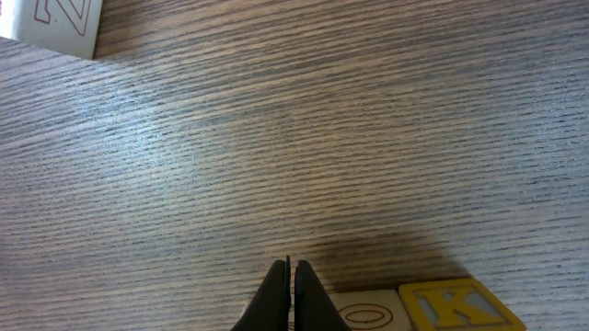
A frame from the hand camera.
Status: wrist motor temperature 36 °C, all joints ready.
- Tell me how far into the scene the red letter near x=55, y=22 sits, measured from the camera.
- 9.1 cm
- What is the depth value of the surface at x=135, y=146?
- 11.5 cm
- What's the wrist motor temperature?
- 36 °C
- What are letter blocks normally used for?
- They are normally used for play and for learning letters and spelling.
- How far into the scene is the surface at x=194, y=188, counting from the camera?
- 11.6 cm
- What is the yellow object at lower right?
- A block with a letter K
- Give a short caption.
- A black gripper hovers over letter blocks on a wood-grain surface.
